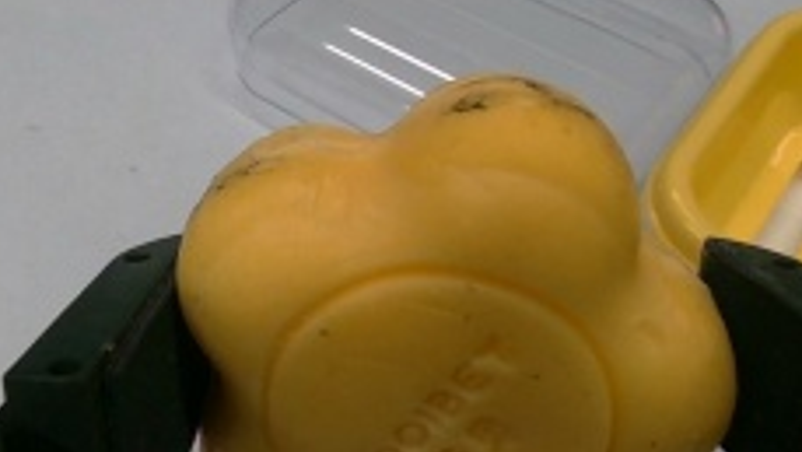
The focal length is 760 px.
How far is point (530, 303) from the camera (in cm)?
7.0
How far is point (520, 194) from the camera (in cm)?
6.7
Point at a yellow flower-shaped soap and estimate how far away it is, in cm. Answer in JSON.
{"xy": [464, 341], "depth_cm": 7.2}
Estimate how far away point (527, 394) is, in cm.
7.4
